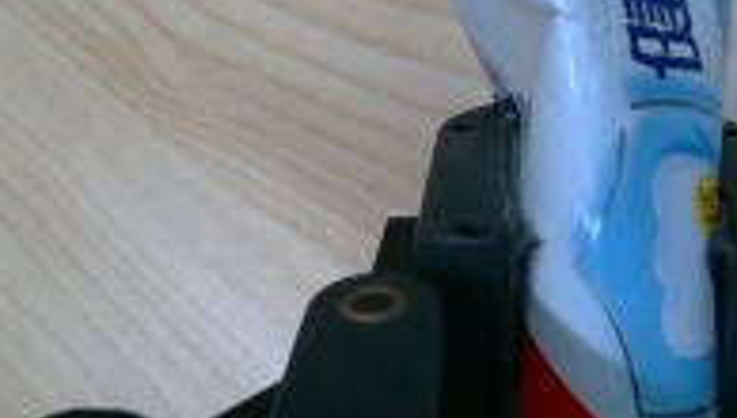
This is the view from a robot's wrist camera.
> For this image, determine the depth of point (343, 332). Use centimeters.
7.2
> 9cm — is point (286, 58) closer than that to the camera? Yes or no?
no
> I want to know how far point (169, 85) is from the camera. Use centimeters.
20.0
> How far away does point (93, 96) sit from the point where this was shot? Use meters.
0.207
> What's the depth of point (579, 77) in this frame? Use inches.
3.1
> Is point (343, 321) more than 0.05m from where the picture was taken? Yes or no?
yes
